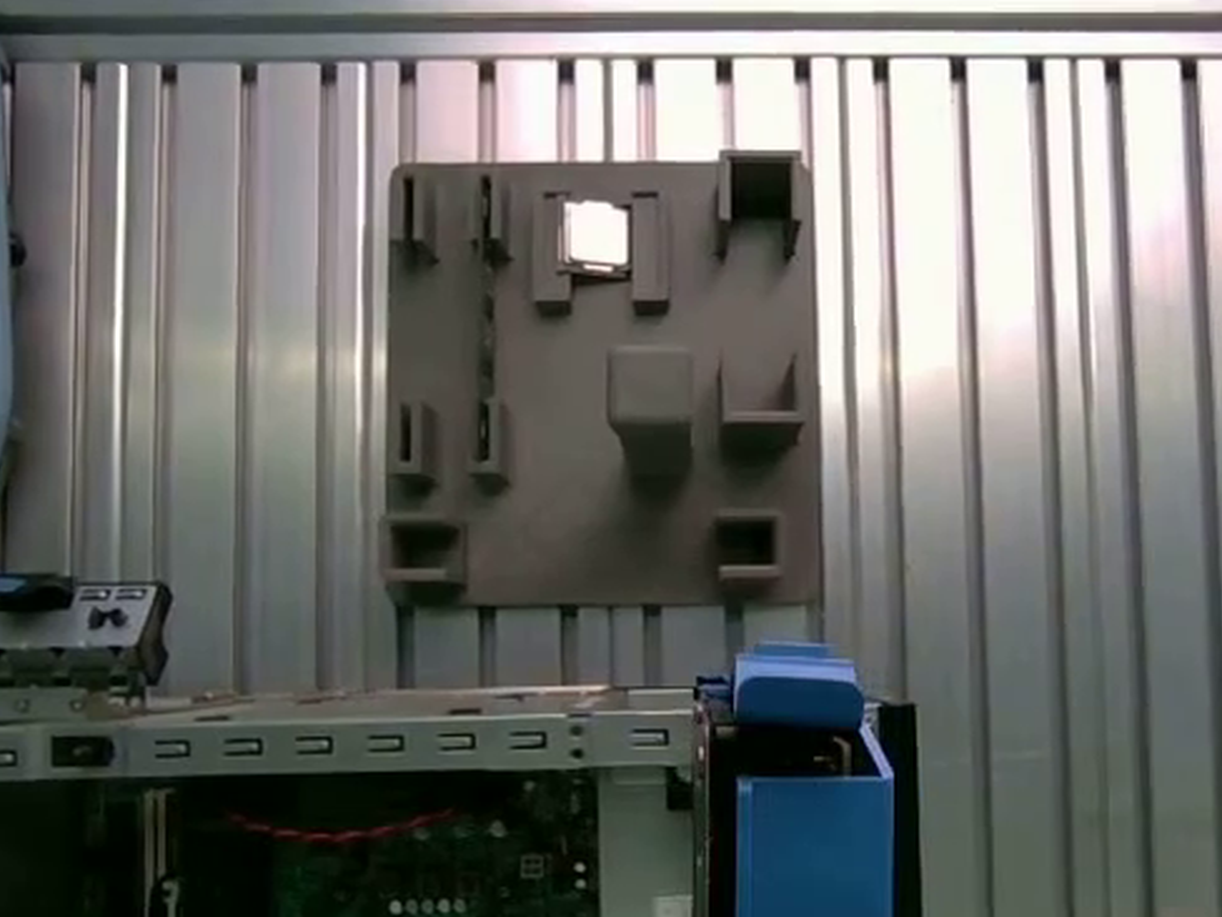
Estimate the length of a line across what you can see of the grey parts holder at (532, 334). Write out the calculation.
Physical size ≈ 21.4 cm
Opposite edges: (600, 164), (600, 605)
Size in the image = 605 - 164 = 441 px
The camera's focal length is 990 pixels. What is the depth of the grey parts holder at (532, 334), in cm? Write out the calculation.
Distance = focal length · physical size / size in the image = 990 · 21.4 / 441 = 48.0 cm
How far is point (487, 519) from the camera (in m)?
0.470
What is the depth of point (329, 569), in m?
0.475
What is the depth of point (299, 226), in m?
0.484
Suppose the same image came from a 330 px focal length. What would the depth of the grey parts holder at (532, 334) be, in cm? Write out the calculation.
Distance = focal length · physical size / size in the image = 330 · 21.4 / 441 = 16.0 cm
